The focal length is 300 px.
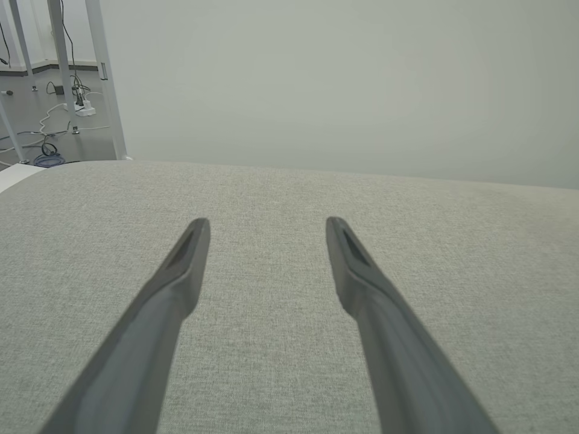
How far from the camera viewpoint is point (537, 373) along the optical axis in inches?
8.83

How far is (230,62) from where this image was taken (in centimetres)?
56.6

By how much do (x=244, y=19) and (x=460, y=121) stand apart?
0.494 metres

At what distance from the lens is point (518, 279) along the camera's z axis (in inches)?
11.71

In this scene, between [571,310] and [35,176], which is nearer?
[571,310]

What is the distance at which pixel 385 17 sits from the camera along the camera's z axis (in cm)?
53.4

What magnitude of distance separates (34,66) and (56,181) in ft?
9.717

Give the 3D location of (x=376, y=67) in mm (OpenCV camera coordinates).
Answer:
(170, -295, 585)

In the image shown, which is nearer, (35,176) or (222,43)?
(35,176)

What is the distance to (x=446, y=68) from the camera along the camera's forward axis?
1.943 ft

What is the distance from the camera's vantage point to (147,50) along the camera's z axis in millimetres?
543

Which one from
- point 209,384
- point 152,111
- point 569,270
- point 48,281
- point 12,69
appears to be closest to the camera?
point 209,384

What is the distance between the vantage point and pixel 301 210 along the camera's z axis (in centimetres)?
35.0

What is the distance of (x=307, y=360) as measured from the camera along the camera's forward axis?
208 millimetres

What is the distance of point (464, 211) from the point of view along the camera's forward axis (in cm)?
39.5

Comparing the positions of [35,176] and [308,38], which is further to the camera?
[308,38]

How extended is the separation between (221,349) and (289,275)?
0.087m

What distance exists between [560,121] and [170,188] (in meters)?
0.811

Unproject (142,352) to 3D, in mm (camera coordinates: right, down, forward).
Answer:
(-31, 29, 60)

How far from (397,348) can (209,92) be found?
639 millimetres

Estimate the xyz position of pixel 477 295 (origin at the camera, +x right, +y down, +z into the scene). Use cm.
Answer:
(16.3, 6.8, 27.4)

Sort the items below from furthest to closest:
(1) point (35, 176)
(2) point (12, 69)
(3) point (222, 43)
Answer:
(2) point (12, 69), (3) point (222, 43), (1) point (35, 176)

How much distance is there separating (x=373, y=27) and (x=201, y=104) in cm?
36.8
